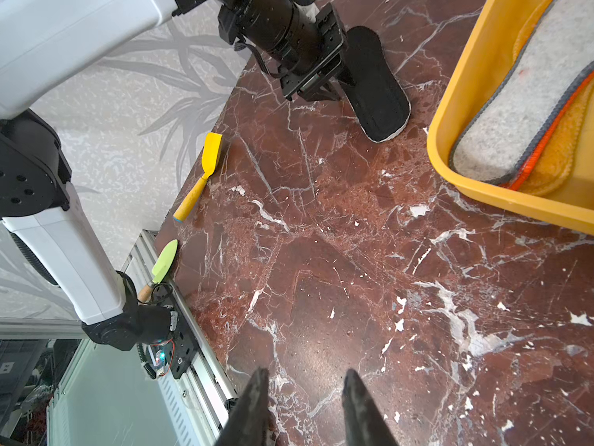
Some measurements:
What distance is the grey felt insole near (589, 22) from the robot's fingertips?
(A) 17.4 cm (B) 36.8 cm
(B) 36.8 cm
